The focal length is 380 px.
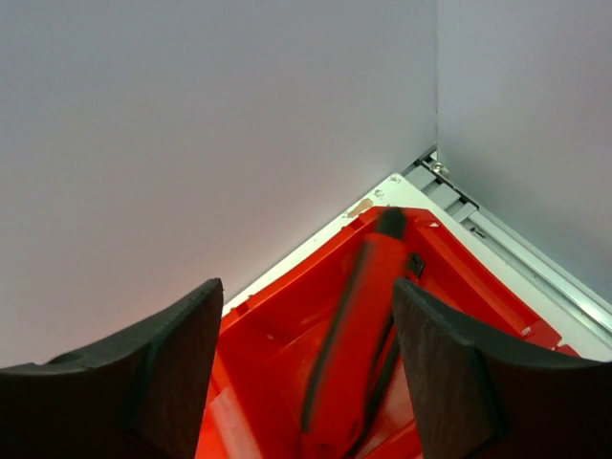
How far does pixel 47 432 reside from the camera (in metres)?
0.055

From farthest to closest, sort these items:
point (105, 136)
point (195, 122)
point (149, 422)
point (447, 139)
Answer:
point (447, 139), point (195, 122), point (105, 136), point (149, 422)

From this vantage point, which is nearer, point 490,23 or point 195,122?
point 195,122

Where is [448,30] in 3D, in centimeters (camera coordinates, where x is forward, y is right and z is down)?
(25.7, 9.5, -13.9)

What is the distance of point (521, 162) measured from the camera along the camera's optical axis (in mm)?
267

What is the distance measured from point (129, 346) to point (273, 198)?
20.0 cm

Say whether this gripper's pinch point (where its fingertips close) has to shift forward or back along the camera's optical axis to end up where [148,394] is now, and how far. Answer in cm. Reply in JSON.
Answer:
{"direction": "back", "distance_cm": 6.7}

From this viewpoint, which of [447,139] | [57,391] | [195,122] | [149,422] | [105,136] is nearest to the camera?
[57,391]

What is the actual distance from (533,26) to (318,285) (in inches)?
7.80

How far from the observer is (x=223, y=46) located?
18.4 centimetres

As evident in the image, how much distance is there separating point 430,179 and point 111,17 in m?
0.275

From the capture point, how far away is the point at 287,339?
0.281 meters

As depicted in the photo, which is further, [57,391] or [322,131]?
[322,131]

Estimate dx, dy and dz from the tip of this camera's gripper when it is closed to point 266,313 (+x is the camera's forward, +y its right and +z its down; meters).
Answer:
(0.096, -0.027, 0.029)

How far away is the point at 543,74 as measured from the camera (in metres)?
0.217

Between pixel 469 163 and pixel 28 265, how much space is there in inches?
12.56

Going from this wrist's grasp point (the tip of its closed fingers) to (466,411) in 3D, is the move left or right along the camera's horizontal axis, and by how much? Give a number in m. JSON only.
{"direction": "right", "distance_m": 0.035}

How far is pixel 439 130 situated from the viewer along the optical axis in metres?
0.331

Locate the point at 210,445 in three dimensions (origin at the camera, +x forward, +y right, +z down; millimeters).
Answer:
(204, -55, 117)

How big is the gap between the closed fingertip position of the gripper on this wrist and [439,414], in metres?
0.067

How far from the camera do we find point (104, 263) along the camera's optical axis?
227mm

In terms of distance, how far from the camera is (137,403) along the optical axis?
7.6 centimetres

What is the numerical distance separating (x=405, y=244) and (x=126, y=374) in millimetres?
200

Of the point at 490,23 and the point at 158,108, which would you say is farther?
the point at 490,23

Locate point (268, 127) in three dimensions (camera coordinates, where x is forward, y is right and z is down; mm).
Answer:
(232, -26, -64)

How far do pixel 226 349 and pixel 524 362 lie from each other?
0.199 metres

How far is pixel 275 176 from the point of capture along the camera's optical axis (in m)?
0.263
